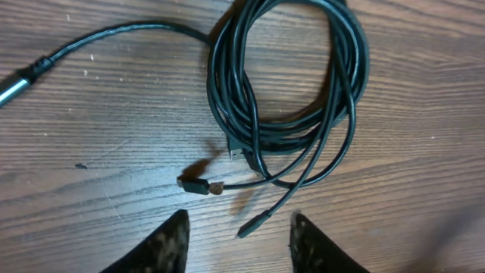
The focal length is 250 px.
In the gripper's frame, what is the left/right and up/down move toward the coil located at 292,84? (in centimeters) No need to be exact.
right: 4; up: 3
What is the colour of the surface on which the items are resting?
Greyish brown
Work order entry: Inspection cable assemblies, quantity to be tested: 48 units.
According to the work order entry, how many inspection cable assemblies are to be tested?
The work order entry specifies that 48 units are to be tested.
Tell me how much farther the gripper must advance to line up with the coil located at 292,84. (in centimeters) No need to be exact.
11
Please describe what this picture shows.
The picture shows a coiled black cable with several loose ends lying on a worn wooden surface, with a slim cylindrical metallic item on a cable at the left and two dark gripper fingers at the bottom edge.
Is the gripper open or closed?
Open
